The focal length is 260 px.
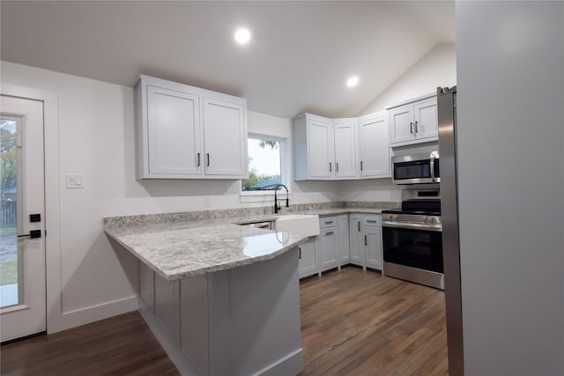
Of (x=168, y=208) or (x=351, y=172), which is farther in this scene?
(x=351, y=172)

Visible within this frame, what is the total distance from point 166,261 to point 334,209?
11.7 feet

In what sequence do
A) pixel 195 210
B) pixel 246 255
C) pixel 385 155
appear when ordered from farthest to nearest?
pixel 385 155
pixel 195 210
pixel 246 255

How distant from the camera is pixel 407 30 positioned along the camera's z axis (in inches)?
130

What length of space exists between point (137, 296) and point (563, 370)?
3.02 m

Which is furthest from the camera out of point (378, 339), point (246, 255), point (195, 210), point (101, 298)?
point (195, 210)

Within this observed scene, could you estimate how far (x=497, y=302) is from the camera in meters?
0.95

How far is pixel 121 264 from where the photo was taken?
2.64 metres

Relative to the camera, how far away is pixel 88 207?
247 centimetres

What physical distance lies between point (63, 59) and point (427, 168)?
3.91 meters

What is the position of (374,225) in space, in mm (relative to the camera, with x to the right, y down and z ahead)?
(1263, 520, 3633)

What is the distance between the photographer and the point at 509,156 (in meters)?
0.90

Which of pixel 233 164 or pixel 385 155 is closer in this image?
pixel 233 164

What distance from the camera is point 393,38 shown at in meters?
3.35

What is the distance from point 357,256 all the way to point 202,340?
2.88 meters

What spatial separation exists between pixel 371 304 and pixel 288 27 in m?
2.93

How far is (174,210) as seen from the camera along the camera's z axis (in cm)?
294

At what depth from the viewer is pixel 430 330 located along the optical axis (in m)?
2.12

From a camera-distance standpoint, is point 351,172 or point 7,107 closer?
point 7,107

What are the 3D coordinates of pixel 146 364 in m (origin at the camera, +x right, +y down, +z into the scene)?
(-0.91, 1.20, 1.79)

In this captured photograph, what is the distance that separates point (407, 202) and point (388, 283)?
1.16 meters

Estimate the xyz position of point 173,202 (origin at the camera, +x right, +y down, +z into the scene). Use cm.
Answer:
(-121, 17, 294)

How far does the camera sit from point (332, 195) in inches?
183
